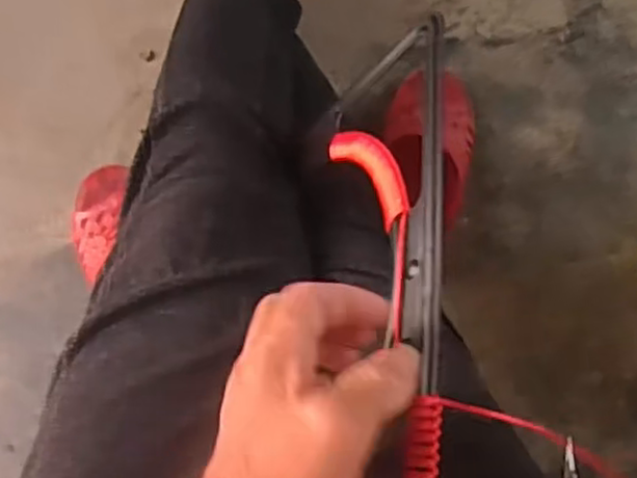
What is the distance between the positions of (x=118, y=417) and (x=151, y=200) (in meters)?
0.161

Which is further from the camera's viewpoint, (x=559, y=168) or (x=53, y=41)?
(x=53, y=41)

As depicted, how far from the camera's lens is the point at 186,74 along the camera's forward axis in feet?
1.912

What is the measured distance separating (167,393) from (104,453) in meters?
0.046

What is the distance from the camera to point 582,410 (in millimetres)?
703

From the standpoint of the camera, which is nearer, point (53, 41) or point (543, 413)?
point (543, 413)

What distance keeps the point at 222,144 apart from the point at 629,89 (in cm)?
50.1

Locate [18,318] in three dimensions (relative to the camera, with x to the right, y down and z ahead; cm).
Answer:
(-32.4, 8.6, 80.2)

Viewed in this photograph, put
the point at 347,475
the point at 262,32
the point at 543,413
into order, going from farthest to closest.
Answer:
1. the point at 543,413
2. the point at 262,32
3. the point at 347,475

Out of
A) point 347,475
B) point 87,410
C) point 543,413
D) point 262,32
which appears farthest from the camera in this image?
point 543,413

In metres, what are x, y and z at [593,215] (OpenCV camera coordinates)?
(0.284, -0.023, 0.770)

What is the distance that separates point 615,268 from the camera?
29.49 inches

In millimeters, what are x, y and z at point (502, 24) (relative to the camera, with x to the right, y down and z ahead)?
(201, -233, 833)

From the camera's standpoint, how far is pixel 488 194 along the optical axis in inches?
30.98

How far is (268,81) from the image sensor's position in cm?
60.4

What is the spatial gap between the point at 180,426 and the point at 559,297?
47.5cm

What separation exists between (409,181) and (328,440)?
50.7 cm

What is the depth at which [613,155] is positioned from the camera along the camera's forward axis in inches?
31.35

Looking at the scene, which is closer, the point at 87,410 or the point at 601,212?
the point at 87,410

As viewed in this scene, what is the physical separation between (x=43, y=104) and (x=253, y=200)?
44.6cm

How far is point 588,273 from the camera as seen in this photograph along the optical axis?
0.747 m

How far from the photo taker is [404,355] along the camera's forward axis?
309 mm

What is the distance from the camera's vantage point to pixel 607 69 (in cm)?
82.1
